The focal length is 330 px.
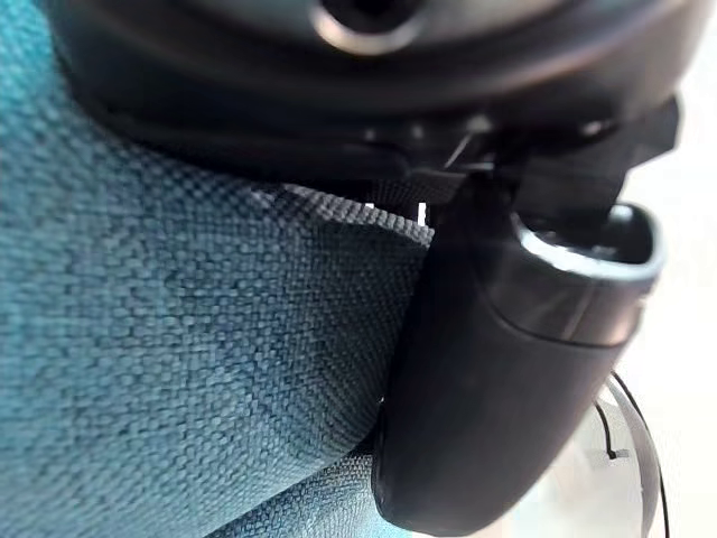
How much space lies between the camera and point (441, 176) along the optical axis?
0.199 feet

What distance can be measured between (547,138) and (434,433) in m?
0.06

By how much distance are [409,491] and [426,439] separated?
1.7 cm

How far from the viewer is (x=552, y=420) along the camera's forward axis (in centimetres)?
6.3

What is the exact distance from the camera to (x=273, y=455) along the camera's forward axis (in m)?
0.07

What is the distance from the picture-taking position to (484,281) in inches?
2.12

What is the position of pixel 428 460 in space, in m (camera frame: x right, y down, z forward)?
(0.012, 0.037, 0.071)

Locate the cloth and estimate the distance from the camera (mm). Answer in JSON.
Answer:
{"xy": [168, 337], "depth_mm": 53}

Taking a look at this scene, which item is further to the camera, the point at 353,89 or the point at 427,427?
the point at 427,427

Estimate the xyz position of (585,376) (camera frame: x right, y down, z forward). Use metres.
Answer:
(0.037, 0.015, 0.058)

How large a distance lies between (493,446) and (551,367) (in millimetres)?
21

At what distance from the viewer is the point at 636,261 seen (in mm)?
55

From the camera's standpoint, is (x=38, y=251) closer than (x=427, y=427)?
Yes

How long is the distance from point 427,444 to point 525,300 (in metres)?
0.04

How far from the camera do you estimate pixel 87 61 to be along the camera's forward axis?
41 mm

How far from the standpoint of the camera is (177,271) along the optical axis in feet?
0.17

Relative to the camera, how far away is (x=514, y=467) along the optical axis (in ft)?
0.23
